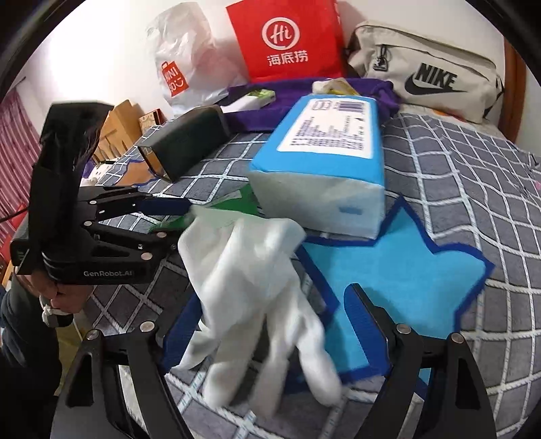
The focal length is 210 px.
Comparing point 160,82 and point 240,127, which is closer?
point 240,127

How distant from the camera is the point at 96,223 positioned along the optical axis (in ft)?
0.363

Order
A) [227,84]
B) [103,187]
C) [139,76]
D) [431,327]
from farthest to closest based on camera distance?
[139,76]
[227,84]
[103,187]
[431,327]

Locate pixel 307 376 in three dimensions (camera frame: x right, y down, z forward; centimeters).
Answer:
(1.7, 7.6, 8.8)

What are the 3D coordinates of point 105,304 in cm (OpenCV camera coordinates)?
(-17.4, 7.7, 15.1)

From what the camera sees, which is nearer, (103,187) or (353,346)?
(353,346)

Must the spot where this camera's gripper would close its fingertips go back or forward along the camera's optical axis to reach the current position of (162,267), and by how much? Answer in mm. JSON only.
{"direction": "forward", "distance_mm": 40}

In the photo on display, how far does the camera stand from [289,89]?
0.387m

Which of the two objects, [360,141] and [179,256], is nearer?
[360,141]

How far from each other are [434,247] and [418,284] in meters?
0.035

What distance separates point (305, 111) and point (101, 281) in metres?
0.212

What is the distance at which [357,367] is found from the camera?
0.290 ft

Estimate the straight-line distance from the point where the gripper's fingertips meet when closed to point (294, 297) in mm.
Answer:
20

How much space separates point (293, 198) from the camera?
13.9 centimetres

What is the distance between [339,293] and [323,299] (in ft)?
0.036

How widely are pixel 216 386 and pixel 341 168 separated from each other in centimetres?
14.5

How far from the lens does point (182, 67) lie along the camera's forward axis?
346 millimetres

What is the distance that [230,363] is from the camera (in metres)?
0.097

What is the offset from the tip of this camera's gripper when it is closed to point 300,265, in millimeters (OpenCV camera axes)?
(16, -13, 10)

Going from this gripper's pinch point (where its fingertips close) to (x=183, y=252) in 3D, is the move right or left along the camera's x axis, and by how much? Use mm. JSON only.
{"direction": "left", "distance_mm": 49}

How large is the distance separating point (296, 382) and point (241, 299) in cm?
5.8

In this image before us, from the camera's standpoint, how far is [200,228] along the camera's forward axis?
11.0 cm

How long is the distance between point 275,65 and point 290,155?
0.408 metres

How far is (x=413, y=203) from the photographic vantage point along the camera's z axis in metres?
0.152

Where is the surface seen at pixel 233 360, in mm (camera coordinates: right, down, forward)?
(-23, 73, 98)

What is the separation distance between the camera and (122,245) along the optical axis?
4.57 inches

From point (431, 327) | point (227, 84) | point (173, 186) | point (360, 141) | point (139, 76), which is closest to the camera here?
point (431, 327)
